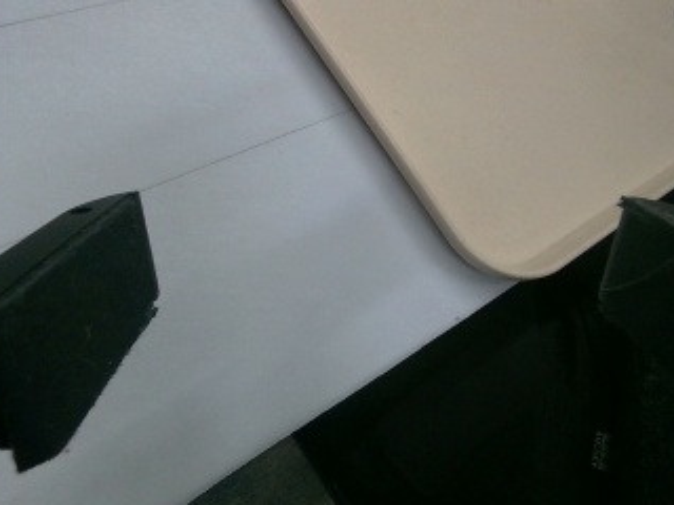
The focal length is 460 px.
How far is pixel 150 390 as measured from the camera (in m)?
0.153

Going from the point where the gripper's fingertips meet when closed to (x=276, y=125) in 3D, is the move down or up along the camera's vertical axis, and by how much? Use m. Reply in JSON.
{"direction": "up", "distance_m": 0.051}

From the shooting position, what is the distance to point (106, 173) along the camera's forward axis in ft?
0.578

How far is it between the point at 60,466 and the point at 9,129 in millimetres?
123

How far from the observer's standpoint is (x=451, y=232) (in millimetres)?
191

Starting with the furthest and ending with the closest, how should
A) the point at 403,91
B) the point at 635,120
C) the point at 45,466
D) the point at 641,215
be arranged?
the point at 635,120, the point at 403,91, the point at 45,466, the point at 641,215

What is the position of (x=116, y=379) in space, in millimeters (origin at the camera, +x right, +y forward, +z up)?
(-72, 152, -42)

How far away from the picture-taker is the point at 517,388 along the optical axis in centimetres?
24.3

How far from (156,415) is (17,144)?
11.4 cm

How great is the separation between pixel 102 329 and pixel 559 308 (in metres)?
0.250

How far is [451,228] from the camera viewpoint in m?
0.190

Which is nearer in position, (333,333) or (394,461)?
(333,333)

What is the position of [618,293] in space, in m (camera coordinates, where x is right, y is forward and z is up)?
(0.052, 0.082, -0.008)

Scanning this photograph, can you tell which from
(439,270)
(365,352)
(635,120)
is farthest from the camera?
(635,120)

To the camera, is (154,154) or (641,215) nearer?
(641,215)

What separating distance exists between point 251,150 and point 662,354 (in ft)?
0.532

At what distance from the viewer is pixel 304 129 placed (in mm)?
204

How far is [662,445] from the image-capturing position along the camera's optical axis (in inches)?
8.49

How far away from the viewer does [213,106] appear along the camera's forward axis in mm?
198

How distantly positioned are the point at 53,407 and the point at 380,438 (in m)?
0.197

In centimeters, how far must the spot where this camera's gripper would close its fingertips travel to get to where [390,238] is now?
8.8

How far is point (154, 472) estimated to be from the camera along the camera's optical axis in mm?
144

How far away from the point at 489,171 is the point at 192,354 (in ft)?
0.499

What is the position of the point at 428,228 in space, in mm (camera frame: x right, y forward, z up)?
(40, 200, 11)

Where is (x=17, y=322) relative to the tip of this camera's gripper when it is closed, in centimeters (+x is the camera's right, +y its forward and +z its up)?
(-4.8, -4.8, -1.4)

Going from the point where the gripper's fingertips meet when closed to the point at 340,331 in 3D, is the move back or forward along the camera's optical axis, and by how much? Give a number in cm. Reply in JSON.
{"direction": "forward", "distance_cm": 6.7}

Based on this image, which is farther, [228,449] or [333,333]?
[333,333]
